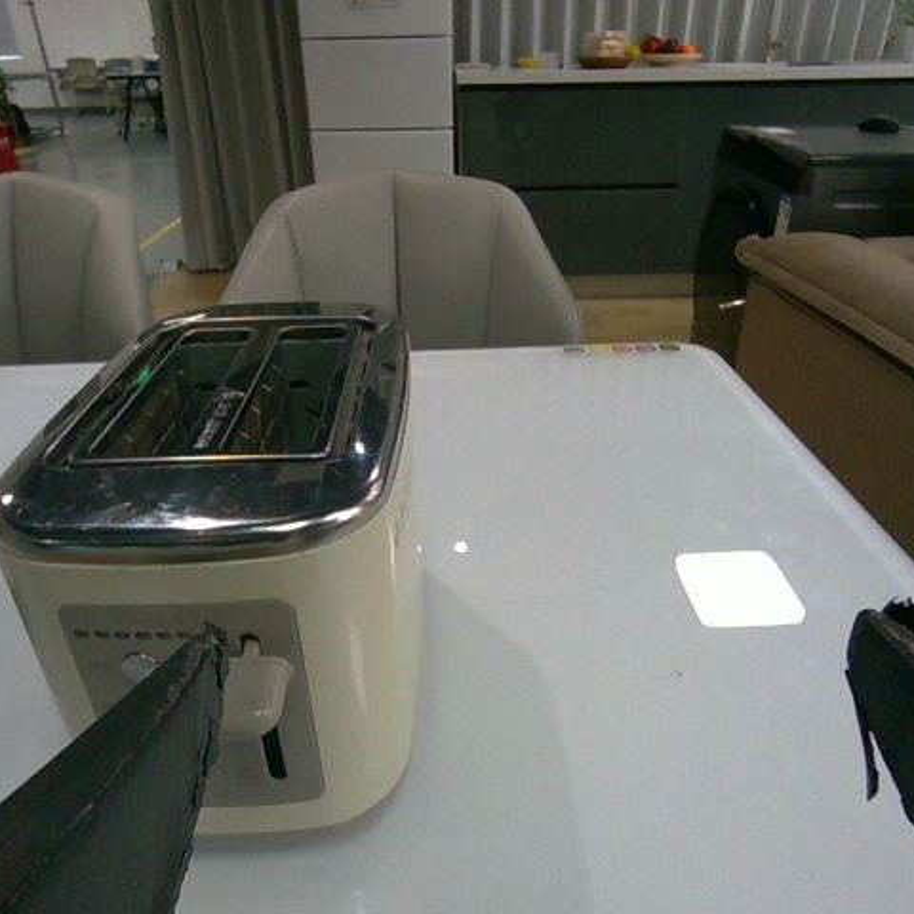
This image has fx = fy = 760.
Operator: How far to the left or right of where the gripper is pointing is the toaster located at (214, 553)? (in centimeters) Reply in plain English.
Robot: To line the gripper up with the toaster located at (214, 553), it needs to move 8.5cm left.
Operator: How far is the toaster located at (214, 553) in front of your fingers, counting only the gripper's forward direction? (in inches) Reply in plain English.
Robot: The remaining forward travel before the fingers are even with the toaster located at (214, 553) is 5.0in.
